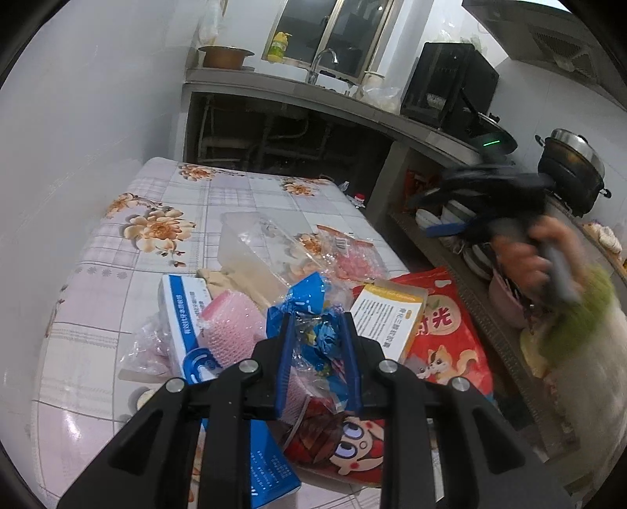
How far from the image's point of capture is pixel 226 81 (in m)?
0.72

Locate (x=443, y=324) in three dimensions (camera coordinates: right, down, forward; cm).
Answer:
(14.6, 6.8, 23.6)

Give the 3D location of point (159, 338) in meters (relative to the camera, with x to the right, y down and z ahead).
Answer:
(-0.156, 0.075, 0.199)

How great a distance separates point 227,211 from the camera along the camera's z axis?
42.8cm

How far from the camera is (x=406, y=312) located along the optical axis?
232 millimetres

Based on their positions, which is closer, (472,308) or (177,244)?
(177,244)

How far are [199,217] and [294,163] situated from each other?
1.11 meters

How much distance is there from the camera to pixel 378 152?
131.7cm

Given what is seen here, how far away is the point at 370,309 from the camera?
0.814ft

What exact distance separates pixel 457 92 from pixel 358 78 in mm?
825

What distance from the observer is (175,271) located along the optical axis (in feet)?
0.92

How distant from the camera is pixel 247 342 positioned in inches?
5.71

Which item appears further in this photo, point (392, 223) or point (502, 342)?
point (392, 223)

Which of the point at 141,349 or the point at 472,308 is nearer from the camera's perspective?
the point at 141,349

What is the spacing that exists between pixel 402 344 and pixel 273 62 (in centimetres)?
161.0

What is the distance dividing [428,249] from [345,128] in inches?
35.18

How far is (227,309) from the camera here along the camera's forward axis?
0.16 meters

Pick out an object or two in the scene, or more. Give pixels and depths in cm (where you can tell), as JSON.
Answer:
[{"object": "clear plastic tray", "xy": [251, 239]}, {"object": "red cartoon packet", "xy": [345, 443], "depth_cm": 12.9}, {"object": "red snack bag", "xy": [451, 337], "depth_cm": 22.2}, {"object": "pot", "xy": [572, 165]}, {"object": "yellow-edged white box", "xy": [388, 317], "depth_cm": 23.3}, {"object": "floral table", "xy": [157, 204], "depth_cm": 37.5}]
